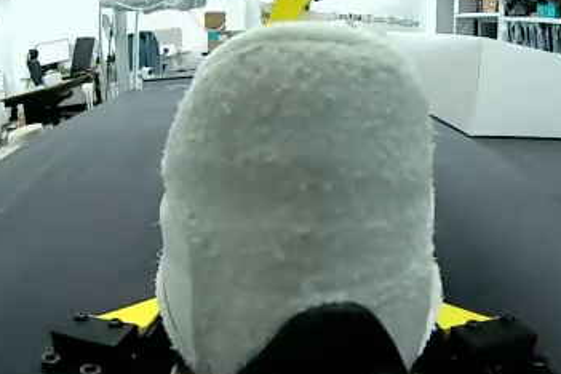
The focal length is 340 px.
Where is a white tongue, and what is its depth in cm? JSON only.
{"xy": [298, 203], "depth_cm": 6.5}
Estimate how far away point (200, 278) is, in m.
0.07
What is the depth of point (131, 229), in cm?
20.6
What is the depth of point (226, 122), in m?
0.07
